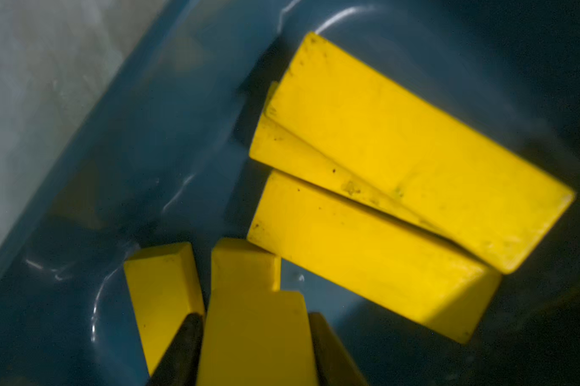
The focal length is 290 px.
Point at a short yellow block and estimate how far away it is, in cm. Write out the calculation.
Location: (409, 271)
Opposite edges: (260, 200), (486, 308)
Size in pixels = sqrt((486 - 260)^2 + (308 - 200)^2) = 250 px
True size: about 9.1 cm
Distance from the camera = focal length * true size / size in pixels = 290 * 9.1 / 250 = 10.6 cm
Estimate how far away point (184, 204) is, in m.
0.139
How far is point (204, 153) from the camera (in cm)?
12.8
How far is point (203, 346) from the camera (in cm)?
7.3
